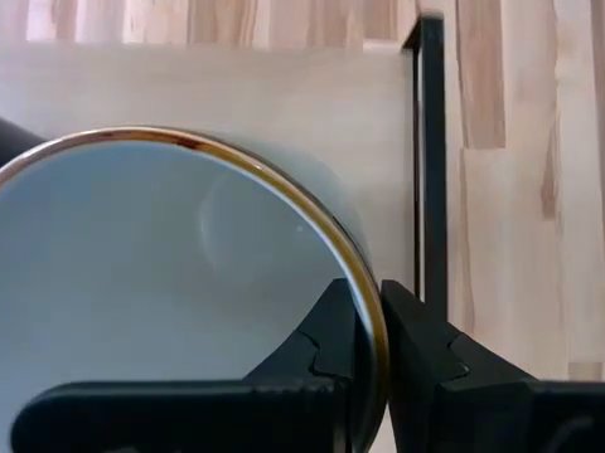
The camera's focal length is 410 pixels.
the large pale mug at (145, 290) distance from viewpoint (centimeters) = 11.5
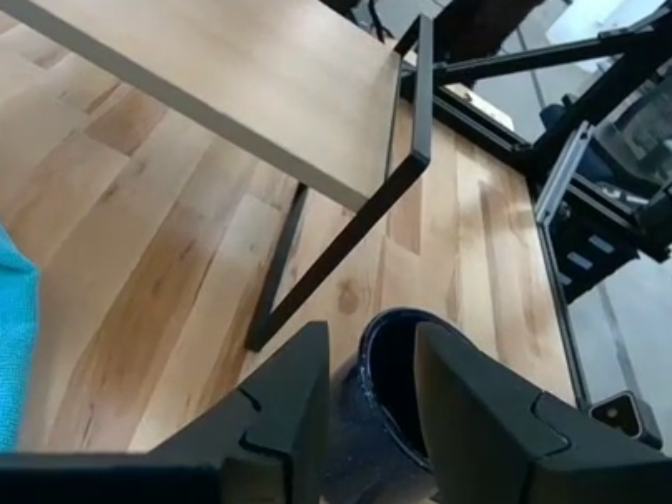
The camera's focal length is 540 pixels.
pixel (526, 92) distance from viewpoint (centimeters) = 347.6
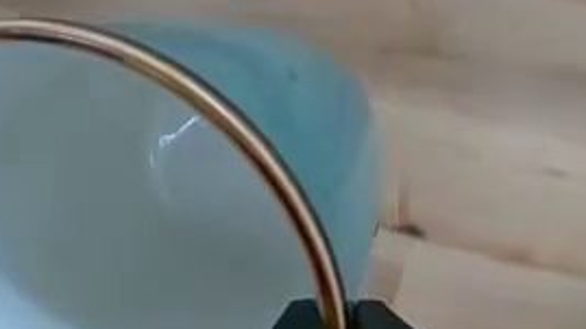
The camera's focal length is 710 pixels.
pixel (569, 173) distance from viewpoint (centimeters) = 24.4
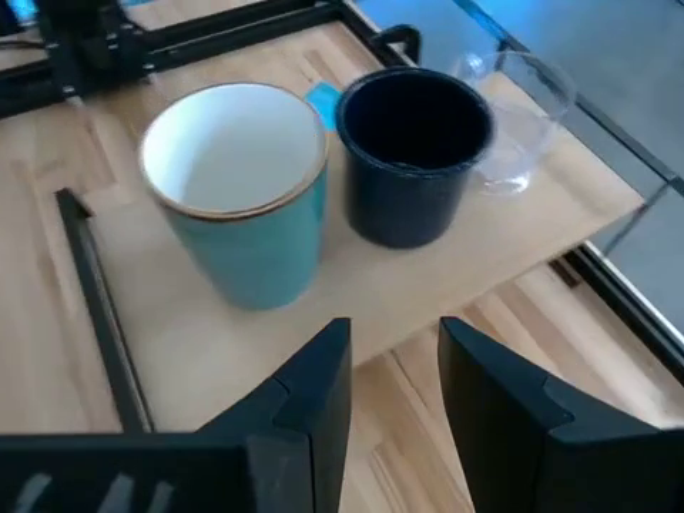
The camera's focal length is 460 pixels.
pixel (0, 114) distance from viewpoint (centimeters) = 61.7
